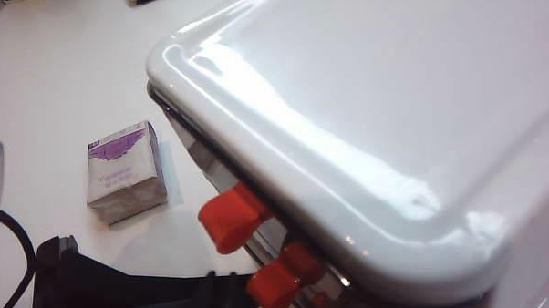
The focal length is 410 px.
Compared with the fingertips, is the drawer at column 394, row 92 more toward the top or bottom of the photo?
Top.
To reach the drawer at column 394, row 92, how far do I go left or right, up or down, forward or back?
Right: 4.1 cm, up: 3.5 cm, forward: 3.2 cm.
